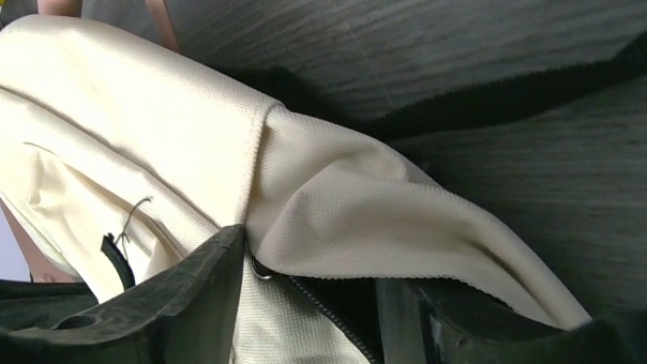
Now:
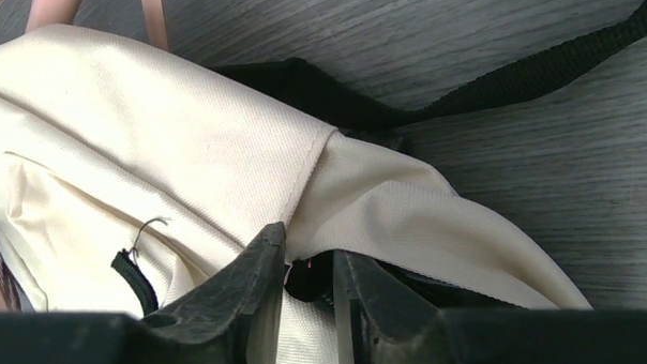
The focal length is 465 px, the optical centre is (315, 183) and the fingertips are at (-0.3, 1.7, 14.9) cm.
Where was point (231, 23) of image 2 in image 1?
[246, 8]
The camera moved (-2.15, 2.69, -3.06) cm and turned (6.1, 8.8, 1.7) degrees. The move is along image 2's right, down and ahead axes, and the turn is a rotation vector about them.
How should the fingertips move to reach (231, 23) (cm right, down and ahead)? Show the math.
In image 1: (246, 8)
Lens distortion: small
With the camera's turn undone = (246, 8) rotated by (-6.1, -8.8, -1.7) degrees = (170, 61)
Shift in x = 170 − 231 = -61 px
Pixels from centre = 170 − 315 = -145 px
Depth = (focal length × move right − pixels from centre × move ahead) ÷ shift = (465 × (-2.15) − (-145) × (-3.06)) ÷ (-61) = (-999.75 − 443.7) ÷ (-61) = -1443.45 ÷ (-61) = 23.7 cm
Right of the camera = (x − centre x) × depth ÷ focal length = (231 − 315) × 23.7 ÷ 465 = -4.3 cm
Down from the camera = (y − centre y) × depth ÷ focal length = (23 − 183) × 23.7 ÷ 465 = -8.2 cm
From the fingertips = (right, down, depth) − fingertips = (-4.3, -8.2, 23.7) − (-0.3, 1.7, 14.9) = (-4.0, -9.9, 8.8) cm
Between the fingers? no
